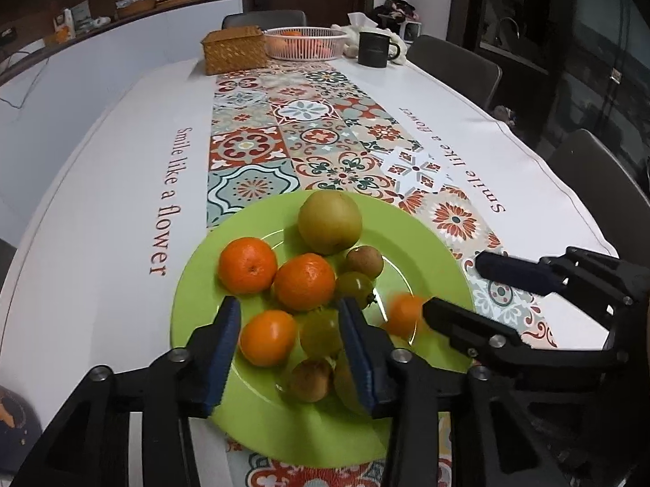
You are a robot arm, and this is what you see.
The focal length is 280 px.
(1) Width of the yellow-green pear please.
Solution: About 5.0 cm
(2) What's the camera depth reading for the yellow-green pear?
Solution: About 19.6 cm
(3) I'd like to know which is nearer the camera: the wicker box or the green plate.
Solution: The green plate
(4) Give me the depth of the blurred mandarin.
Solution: About 16.0 cm
